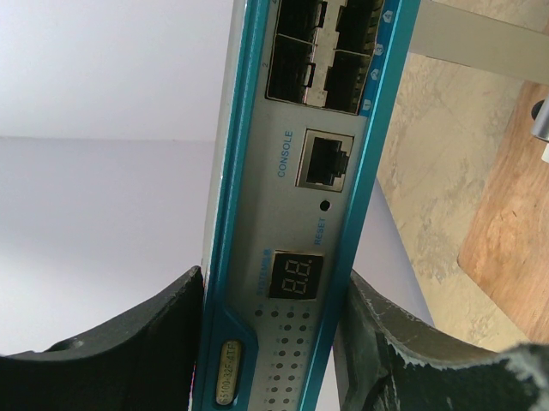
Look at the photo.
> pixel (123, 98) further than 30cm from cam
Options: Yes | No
Yes
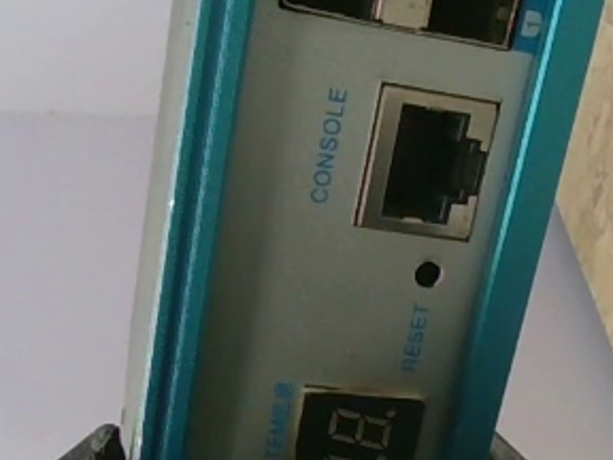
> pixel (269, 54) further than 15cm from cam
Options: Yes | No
No
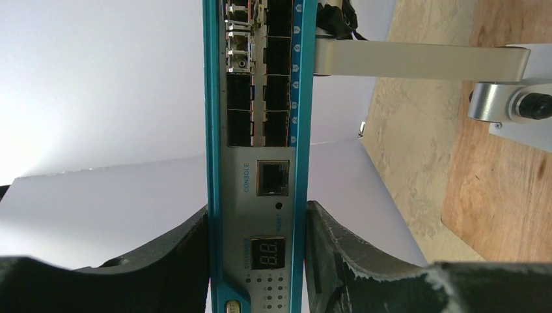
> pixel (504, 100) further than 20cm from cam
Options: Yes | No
Yes
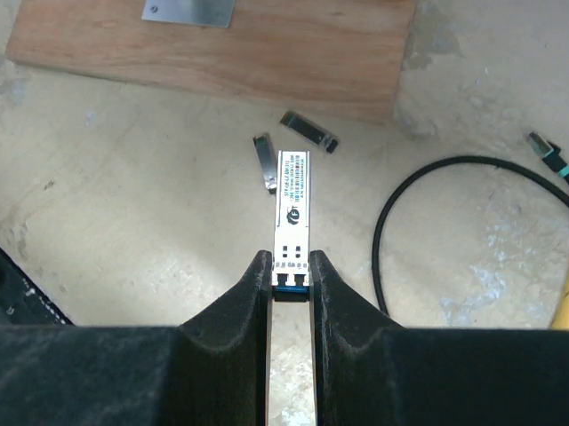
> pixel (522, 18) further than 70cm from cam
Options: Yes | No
No
